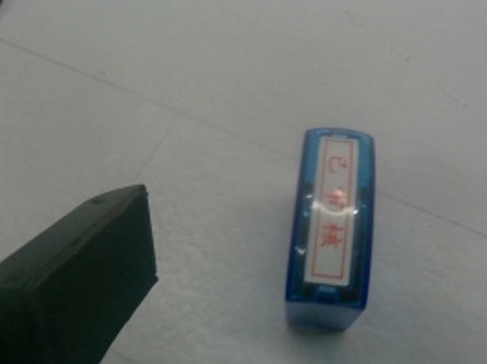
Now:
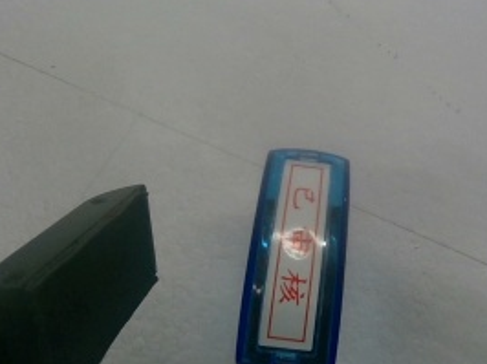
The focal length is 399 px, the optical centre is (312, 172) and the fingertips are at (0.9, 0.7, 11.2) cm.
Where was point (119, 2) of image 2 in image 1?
[159, 15]
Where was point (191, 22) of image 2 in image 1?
[222, 31]
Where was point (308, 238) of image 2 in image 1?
[343, 197]
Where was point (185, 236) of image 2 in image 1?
[224, 218]
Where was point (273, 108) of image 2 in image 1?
[299, 105]
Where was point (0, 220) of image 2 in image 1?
[53, 208]
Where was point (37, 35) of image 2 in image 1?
[88, 46]
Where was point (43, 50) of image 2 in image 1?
[94, 58]
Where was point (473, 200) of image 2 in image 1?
[481, 184]
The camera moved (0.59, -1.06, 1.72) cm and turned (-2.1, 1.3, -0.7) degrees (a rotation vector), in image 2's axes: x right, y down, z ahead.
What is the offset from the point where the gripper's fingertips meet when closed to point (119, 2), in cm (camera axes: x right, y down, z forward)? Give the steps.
Same point in image 1: (159, 15)
Lens distortion: small
Without the rotation = (159, 15) rotated by (2.1, -1.3, 0.7) degrees = (148, -6)
Shift in x = 148 - 119 = 29 px
Pixels from centre = 148 - 312 = -164 px
Depth = (focal length * move right - pixels from centre * move ahead) / shift = (399 * 0.59 - (-164) * 1.72) / 29 = (235.41 - (-282.08)) / 29 = 517.49 / 29 = 17.8 cm
Right of the camera = (x - centre x) * depth / focal length = (119 - 312) * 17.8 / 399 = -8.6 cm
Down from the camera = (y - centre y) * depth / focal length = (2 - 172) * 17.8 / 399 = -7.6 cm
Offset = (right, down, depth) - fingertips = (-8.6, -7.6, 17.8) - (0.9, 0.7, 11.2) = (-9.5, -8.3, 6.6) cm
Would the fingertips close on that exact spot? no
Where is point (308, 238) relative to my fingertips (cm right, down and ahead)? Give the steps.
Same point in image 1: (343, 197)
Lens distortion: small
Without the rotation = (343, 197) rotated by (2.1, -1.3, 0.7) degrees = (334, 183)
Shift in y = 183 - 238 = -55 px
Pixels from centre = 183 - 172 = 11 px
Depth = (focal length * move down - pixels from centre * move ahead) / shift = (399 * (-1.06) - 11 * 1.72) / (-55) = (-422.94 - 18.92) / (-55) = -441.86 / (-55) = 8.0 cm
Right of the camera = (x - centre x) * depth / focal length = (308 - 312) * 8.0 / 399 = -0.1 cm
Down from the camera = (y - centre y) * depth / focal length = (238 - 172) * 8.0 / 399 = 1.3 cm
Offset = (right, down, depth) - fingertips = (-0.1, 1.3, 8.0) - (0.9, 0.7, 11.2) = (-1.0, 0.6, -3.2) cm
Would the fingertips close on that exact spot? maybe
